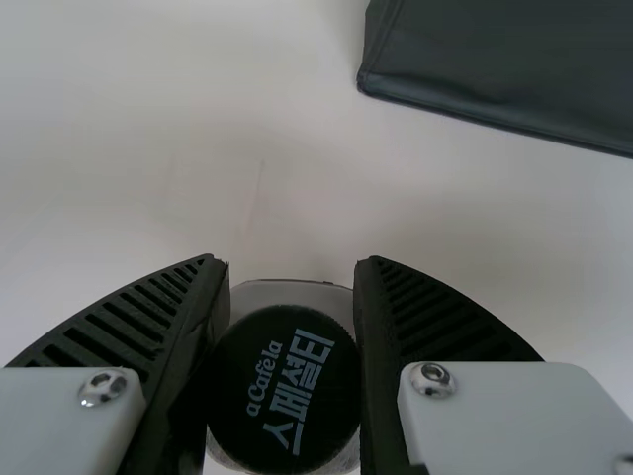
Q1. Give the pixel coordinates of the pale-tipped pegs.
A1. not found

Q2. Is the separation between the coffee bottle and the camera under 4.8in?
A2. yes

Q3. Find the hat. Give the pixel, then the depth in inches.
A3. no hat visible

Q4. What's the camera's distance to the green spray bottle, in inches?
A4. not in this picture

